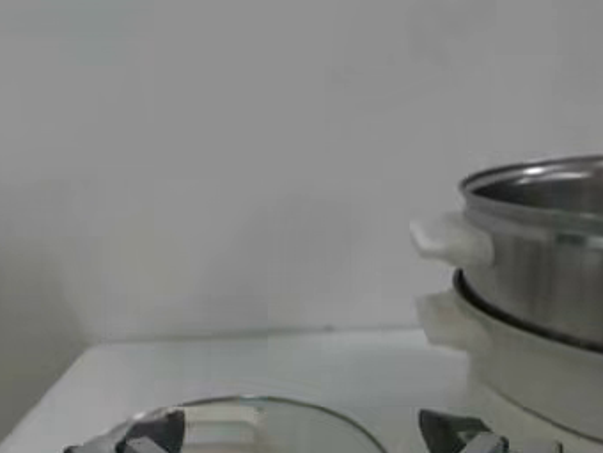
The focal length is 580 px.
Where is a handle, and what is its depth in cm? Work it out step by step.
Position in the image: (451, 240)
Endpoints: (414, 239), (490, 239)
Size in pixels = 490 - 414 = 76 px
Real size ≈ 4.8 cm
Distance = focal length * real size / size in pixels = 580 * 4.8 / 76 = 36.6 cm
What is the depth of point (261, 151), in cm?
68.1
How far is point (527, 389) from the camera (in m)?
0.349
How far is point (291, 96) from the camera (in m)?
0.661
